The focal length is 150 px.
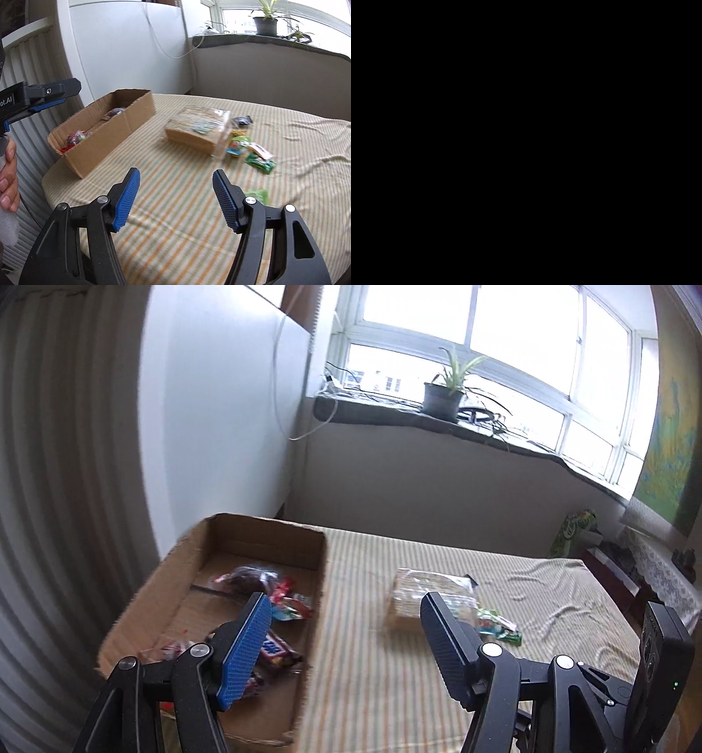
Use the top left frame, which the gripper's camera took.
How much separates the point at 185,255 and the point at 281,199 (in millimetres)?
132

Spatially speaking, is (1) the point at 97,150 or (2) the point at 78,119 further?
(2) the point at 78,119

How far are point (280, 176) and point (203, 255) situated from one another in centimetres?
14.7

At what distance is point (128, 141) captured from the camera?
29.0cm

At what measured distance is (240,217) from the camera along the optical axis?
0.215 ft

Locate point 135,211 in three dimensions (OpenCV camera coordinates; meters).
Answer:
(-0.050, 0.089, 0.168)

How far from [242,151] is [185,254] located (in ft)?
0.51

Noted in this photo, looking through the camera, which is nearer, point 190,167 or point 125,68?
point 190,167

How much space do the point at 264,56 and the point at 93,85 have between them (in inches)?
28.60

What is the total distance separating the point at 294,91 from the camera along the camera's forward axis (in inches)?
20.26

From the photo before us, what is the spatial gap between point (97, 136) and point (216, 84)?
717mm

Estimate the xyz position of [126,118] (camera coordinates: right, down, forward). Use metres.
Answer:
(-0.100, -0.047, 0.286)

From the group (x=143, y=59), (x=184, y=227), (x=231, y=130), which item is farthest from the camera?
(x=143, y=59)

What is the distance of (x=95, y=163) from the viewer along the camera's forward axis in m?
0.24

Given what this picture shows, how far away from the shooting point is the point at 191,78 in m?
0.82

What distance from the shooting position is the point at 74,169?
207 millimetres

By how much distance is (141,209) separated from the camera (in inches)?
6.70

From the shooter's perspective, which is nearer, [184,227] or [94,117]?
[184,227]

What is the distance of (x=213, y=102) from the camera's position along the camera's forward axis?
36.4cm

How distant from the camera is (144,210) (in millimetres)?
168

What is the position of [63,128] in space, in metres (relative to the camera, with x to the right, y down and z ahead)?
(-0.292, -0.032, 0.296)

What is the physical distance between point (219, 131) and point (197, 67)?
68.1cm

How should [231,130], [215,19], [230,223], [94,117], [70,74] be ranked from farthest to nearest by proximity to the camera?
[215,19], [94,117], [70,74], [231,130], [230,223]
